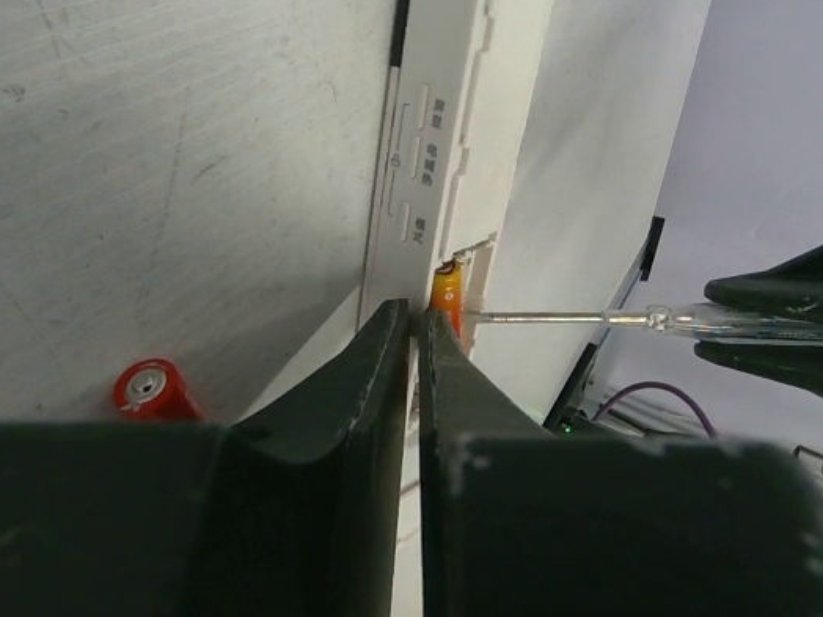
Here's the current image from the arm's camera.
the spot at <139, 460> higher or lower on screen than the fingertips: Lower.
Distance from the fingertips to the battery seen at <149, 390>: 6 centimeters.
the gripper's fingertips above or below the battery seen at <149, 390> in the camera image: Above.
